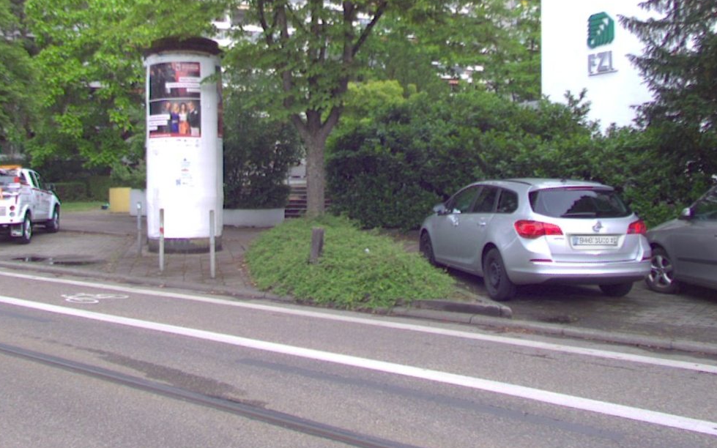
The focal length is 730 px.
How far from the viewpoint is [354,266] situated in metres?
9.80

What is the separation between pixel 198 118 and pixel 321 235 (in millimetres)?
3679

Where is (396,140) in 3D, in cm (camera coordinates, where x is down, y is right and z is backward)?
(-198, 90, -1784)

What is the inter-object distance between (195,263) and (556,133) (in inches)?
357

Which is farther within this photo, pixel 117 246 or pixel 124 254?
pixel 117 246

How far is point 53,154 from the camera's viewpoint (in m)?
34.3

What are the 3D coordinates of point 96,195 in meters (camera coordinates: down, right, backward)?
(-1.35, -13.21, -35.80)

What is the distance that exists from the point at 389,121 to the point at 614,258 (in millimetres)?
11102

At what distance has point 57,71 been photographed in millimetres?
32864

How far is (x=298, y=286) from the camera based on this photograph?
9762 millimetres

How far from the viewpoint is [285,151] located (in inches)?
783

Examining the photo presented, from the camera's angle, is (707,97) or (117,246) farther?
(117,246)

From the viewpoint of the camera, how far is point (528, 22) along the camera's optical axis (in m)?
46.3

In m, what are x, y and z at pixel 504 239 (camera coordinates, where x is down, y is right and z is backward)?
(0.17, 1.73, -8.99)

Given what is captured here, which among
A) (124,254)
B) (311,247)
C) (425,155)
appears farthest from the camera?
(425,155)

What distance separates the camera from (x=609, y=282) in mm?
8652

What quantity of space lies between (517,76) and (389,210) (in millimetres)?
27105

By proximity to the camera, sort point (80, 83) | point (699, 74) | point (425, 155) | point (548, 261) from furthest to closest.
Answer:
point (80, 83)
point (425, 155)
point (699, 74)
point (548, 261)

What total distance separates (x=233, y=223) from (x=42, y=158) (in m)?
18.5

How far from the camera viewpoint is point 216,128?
14449 millimetres

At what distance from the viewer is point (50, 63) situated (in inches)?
1277

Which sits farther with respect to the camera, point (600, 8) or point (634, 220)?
point (600, 8)

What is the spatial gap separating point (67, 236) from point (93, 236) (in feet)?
3.62
